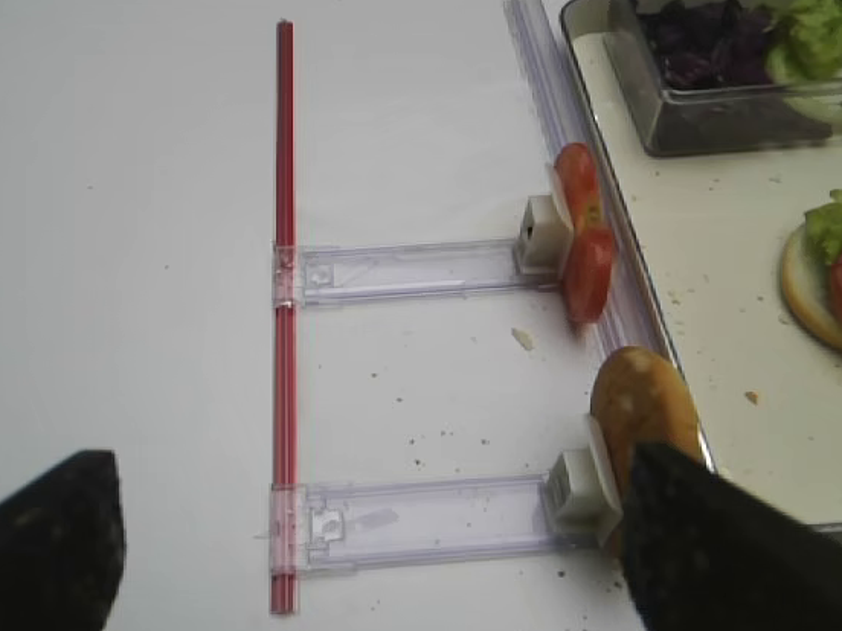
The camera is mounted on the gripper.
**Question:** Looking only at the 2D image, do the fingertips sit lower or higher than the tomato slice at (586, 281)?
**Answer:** lower

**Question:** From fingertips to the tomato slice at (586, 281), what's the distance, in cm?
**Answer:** 25.4 centimetres

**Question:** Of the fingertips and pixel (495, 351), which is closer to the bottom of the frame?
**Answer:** the fingertips

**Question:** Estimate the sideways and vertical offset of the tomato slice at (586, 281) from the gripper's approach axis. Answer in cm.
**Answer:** right: 10.3 centimetres, then down: 3.8 centimetres

